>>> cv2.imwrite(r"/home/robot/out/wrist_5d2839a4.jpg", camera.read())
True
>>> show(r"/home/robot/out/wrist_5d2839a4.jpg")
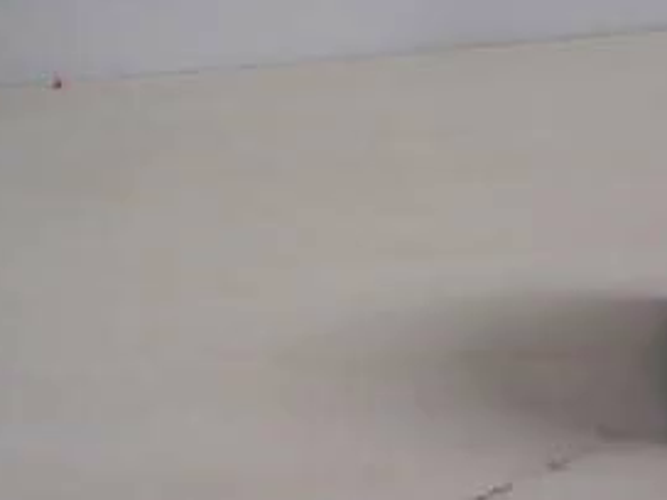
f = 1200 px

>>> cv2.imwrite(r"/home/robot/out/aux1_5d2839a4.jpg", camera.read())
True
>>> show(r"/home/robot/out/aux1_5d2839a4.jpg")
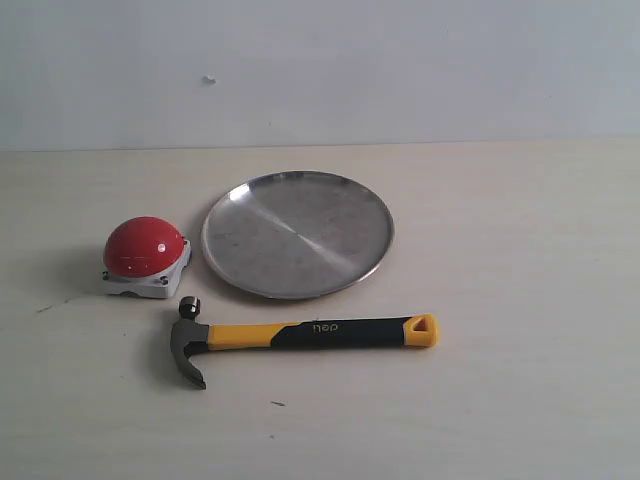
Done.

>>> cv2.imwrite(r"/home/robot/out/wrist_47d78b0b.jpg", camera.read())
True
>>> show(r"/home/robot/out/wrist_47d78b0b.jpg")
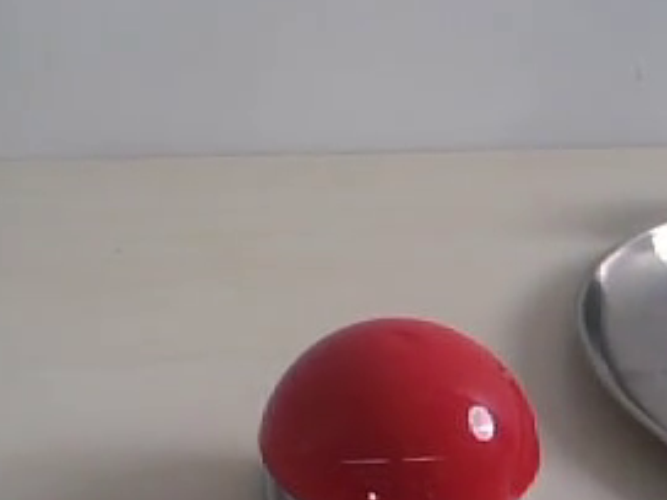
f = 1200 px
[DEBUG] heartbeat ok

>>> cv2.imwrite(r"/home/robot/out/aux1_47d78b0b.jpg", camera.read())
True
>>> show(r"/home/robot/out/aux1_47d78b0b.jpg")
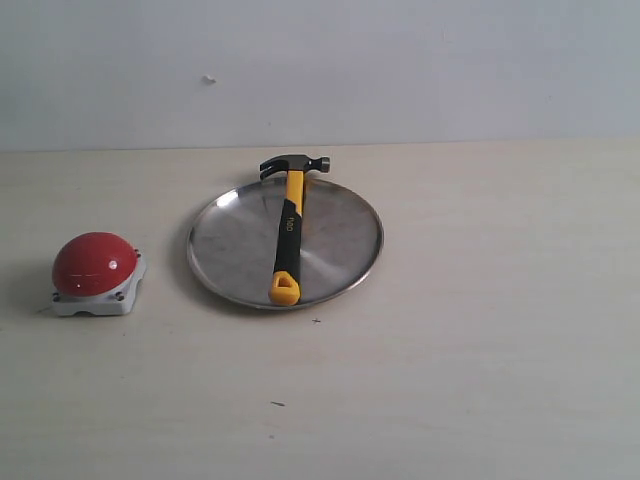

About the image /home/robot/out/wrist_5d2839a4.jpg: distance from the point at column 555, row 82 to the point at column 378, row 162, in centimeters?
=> 11.7 cm
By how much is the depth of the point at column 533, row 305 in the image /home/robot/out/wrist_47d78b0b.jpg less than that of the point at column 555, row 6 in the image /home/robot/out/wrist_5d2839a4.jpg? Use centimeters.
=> 11.4 cm
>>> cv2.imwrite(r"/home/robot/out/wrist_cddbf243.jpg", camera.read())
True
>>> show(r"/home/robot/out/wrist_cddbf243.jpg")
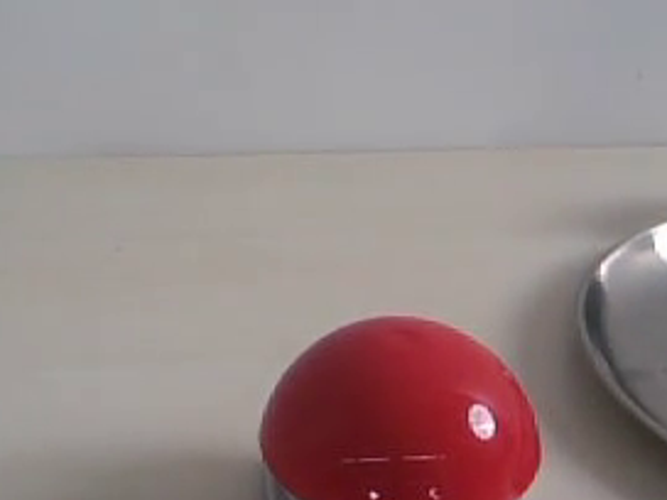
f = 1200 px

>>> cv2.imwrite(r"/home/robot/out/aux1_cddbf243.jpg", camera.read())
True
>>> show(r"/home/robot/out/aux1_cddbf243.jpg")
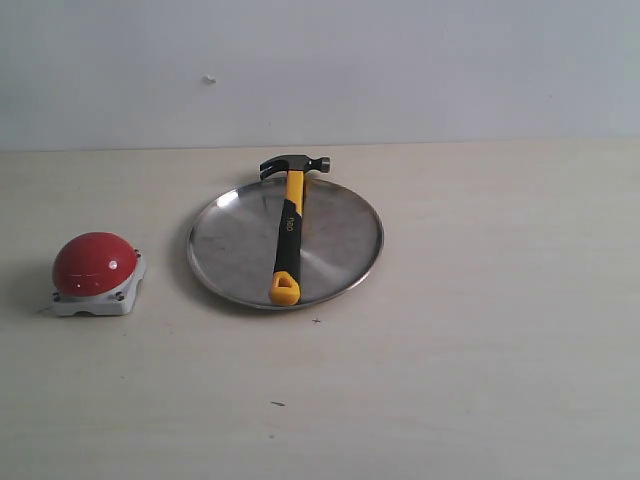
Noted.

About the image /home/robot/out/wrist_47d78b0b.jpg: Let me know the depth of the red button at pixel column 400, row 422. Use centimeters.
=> 34.3 cm
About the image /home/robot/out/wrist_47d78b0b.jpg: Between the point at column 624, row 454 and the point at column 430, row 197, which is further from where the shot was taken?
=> the point at column 430, row 197
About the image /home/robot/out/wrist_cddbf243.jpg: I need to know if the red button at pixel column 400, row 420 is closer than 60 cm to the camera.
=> yep
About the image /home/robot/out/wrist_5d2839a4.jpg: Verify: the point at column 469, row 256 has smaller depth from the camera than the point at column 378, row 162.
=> yep
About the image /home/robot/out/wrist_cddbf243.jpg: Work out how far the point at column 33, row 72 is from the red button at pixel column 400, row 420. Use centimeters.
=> 39.0 cm
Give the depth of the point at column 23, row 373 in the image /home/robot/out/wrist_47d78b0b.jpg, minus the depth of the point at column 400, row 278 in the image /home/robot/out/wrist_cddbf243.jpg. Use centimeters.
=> -7.5 cm
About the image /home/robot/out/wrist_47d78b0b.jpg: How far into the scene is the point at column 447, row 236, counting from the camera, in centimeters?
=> 60.8 cm
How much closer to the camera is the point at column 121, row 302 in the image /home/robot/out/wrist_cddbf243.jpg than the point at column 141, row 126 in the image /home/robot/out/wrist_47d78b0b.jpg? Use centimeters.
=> 13.4 cm
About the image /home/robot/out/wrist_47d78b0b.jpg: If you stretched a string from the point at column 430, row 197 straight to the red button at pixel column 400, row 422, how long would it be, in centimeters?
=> 31.8 cm
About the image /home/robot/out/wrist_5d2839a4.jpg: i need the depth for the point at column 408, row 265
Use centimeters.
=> 49.6 cm
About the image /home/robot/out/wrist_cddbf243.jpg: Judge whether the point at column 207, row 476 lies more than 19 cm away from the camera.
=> yep
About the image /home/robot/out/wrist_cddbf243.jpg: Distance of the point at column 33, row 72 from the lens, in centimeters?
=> 65.7 cm
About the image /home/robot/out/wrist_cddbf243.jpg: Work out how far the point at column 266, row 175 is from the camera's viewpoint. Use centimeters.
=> 67.1 cm
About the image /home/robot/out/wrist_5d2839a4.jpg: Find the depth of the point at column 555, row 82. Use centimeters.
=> 63.0 cm
